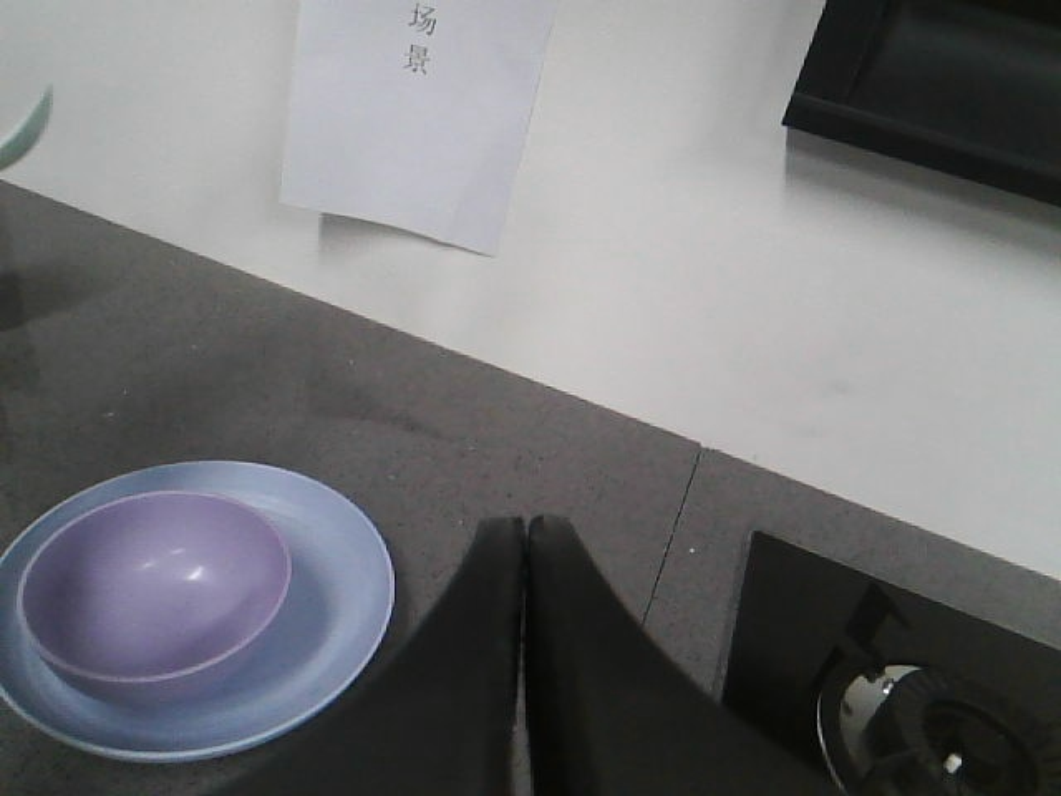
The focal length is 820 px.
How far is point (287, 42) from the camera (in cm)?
72.8
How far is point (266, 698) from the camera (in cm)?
43.7
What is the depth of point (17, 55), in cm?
83.9
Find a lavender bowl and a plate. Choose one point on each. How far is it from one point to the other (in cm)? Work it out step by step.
Lavender bowl: pixel (150, 596), depth ≈ 47.2 cm
Plate: pixel (325, 630), depth ≈ 48.8 cm
Offset across the image ≈ 9.9 cm
Depth offset = 48.8 − 47.2 = 1.6 cm
Distance = √(offset across the image² + depth offset²) = √(9.9² + 1.6²) = 10.0 cm
